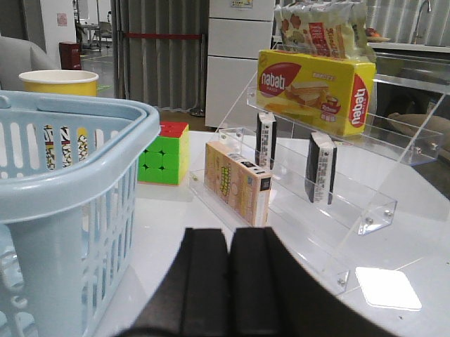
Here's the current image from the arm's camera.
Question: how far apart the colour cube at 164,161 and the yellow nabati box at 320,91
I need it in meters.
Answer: The distance is about 0.281 meters.

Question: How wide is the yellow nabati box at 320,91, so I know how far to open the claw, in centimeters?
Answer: I'd put it at 9.0 centimeters.

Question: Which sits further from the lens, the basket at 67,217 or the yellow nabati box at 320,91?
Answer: The yellow nabati box is deeper.

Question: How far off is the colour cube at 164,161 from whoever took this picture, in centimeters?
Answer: 59.3 centimeters.

